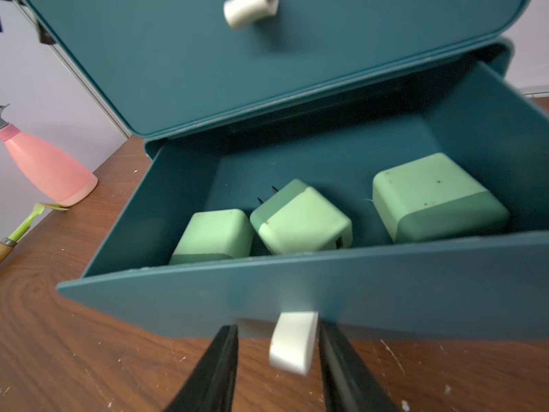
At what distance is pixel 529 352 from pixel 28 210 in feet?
2.452

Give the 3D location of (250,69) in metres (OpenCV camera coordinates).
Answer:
(-0.011, -0.059, 0.107)

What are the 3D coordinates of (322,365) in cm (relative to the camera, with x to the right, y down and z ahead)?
(1.5, 4.5, 7.1)

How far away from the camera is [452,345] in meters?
0.157

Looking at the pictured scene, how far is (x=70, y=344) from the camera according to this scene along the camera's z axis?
25.1 centimetres

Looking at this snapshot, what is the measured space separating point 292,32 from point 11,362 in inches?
16.86

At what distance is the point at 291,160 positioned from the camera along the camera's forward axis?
17.3 centimetres

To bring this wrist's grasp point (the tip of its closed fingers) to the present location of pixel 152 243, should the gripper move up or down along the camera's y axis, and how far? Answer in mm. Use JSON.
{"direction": "up", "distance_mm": 31}

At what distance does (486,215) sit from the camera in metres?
0.094

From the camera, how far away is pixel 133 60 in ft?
0.347

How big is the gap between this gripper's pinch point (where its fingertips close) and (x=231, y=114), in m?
0.102

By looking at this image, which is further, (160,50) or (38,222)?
(38,222)

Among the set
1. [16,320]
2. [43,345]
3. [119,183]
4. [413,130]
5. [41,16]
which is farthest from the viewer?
[119,183]

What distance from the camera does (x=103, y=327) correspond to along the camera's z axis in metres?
0.252

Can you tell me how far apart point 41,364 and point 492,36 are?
44.2 cm

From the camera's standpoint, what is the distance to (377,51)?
101 mm

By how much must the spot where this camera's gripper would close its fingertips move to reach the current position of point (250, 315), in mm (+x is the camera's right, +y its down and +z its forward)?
(-7, -7, 3)

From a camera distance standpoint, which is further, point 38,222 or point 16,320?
point 38,222

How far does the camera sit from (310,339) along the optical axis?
85mm

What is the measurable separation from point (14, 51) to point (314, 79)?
0.690 metres

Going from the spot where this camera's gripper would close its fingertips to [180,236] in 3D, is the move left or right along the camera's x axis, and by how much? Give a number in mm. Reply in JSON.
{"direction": "left", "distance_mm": 60}

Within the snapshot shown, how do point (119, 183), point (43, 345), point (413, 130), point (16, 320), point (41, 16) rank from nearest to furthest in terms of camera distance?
point (41, 16) → point (413, 130) → point (43, 345) → point (16, 320) → point (119, 183)

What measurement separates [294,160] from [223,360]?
128 millimetres

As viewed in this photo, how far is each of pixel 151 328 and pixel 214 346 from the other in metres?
0.062

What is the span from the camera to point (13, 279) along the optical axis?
36.5 centimetres

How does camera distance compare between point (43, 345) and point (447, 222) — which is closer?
point (447, 222)

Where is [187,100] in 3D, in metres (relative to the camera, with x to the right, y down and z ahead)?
(-0.045, -0.051, 0.119)
